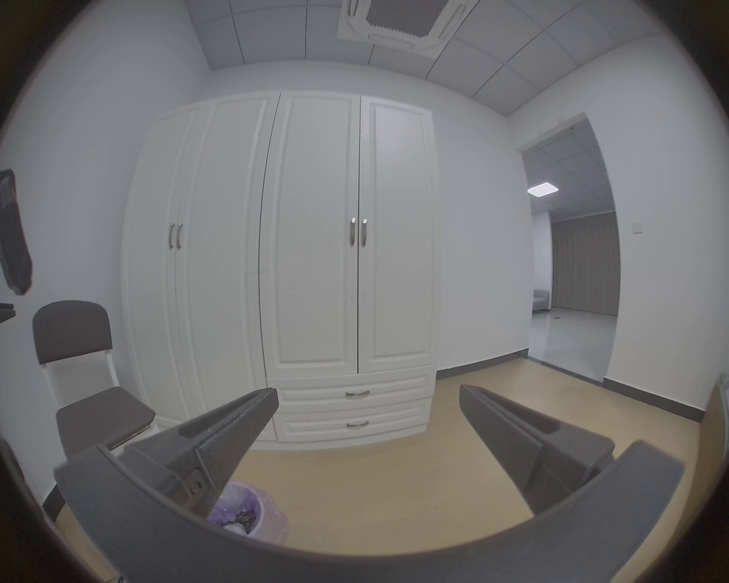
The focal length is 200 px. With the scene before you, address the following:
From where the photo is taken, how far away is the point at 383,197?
0.800m

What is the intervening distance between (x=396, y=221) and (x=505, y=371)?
1.804 m

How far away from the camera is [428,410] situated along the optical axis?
0.934 m

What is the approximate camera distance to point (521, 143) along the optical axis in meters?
1.588

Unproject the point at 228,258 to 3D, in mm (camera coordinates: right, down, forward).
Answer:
(-549, -133, 686)

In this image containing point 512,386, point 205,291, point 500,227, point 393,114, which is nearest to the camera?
point 205,291

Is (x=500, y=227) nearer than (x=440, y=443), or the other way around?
(x=440, y=443)

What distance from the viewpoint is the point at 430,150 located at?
32.65 inches

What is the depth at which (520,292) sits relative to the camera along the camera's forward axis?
1.736m

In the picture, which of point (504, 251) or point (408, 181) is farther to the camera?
point (504, 251)

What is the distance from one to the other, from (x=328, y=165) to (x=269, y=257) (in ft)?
1.500

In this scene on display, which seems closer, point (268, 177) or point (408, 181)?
point (268, 177)

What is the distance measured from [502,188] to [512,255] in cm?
69.2

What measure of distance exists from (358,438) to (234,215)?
119.0cm

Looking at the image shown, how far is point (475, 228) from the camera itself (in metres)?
1.544

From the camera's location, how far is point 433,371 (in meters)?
0.916

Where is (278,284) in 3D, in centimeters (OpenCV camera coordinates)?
(-34.2, -2.6, 73.9)

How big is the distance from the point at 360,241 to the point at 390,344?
467mm

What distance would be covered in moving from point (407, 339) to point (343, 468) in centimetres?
69.1

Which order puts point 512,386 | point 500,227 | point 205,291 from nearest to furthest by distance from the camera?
point 205,291, point 512,386, point 500,227

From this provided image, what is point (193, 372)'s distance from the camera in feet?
2.204

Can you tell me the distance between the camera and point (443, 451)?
0.793 m

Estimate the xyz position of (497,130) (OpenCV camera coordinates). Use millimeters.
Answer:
(1529, -1840, 1577)
